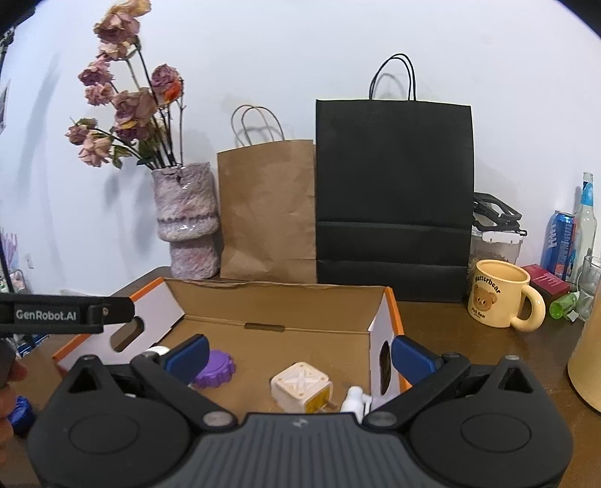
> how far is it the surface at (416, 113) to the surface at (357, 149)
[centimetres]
11.2 centimetres
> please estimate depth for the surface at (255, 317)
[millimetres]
382 millimetres
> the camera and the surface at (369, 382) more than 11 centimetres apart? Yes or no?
Yes
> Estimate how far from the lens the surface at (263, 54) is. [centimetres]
44.4 centimetres
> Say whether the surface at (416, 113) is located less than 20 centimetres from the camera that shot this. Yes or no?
No
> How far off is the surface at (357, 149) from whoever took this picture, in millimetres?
389 millimetres
